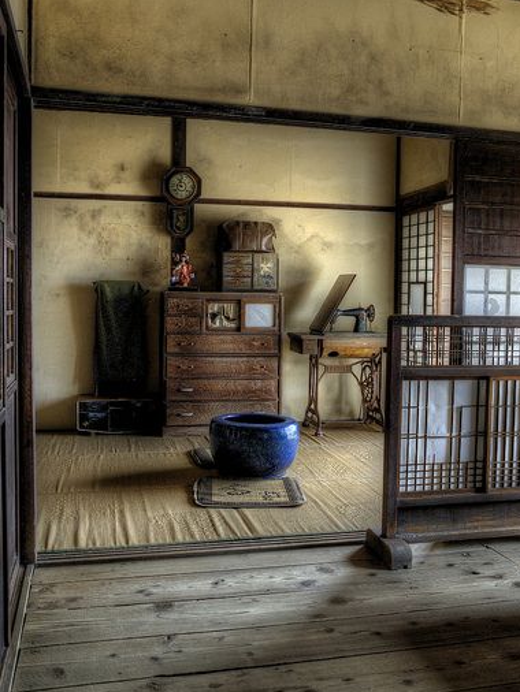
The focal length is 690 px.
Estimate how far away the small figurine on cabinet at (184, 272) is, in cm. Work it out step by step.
Edges: (184, 252), (184, 289)
True size ≈ 34.3 cm
Apparent size = 289 - 252 = 37 px
Depth = focal length · true size / apparent size = 690 · 34.3 / 37 = 639.6 cm
